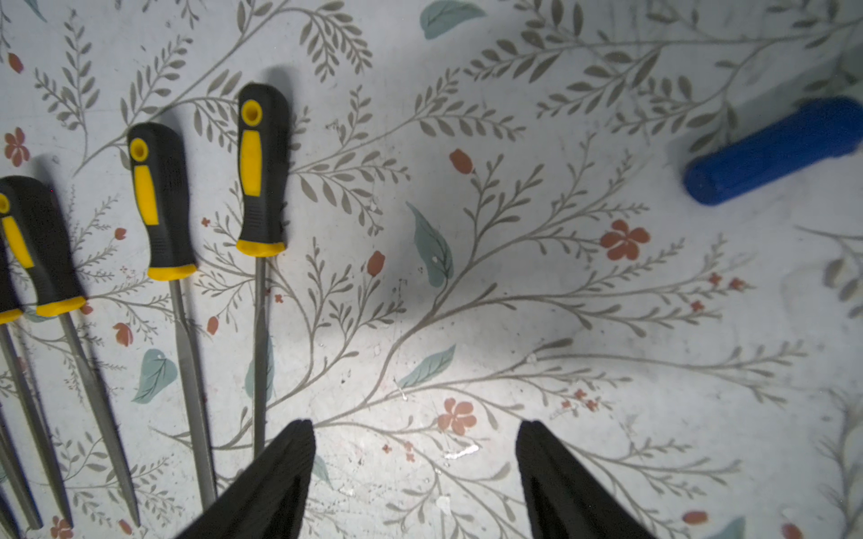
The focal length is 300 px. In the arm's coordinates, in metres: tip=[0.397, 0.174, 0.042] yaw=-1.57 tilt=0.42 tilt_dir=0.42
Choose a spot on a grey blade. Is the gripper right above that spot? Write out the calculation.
Grey blade: pixel (97, 397)
Where the gripper would land: (434, 383)
Gap right in the picture ≈ -0.178 m
Gap up in the picture ≈ -0.021 m
Picture right, in the arm's axes = (cos(yaw), sin(yaw)) = (cos(-1.57), sin(-1.57)) = (0.001, -1.000)
Picture up, in the arm's axes = (-sin(yaw), cos(yaw)) = (1.000, 0.001)
Move = gap right · picture right + gap up · picture up = -0.178 · (0.001, -1.000) + (-0.021) · (1.000, 0.001) = (-0.021, 0.178) m
New position = tip + move = (0.397, 0.174) + (-0.021, 0.178) = (0.376, 0.352) m
Distance to move = √((-0.021)² + 0.178²) = 0.179 m
Lined up (within 0.02 m)? 0.179 ≥ 0.02, so no
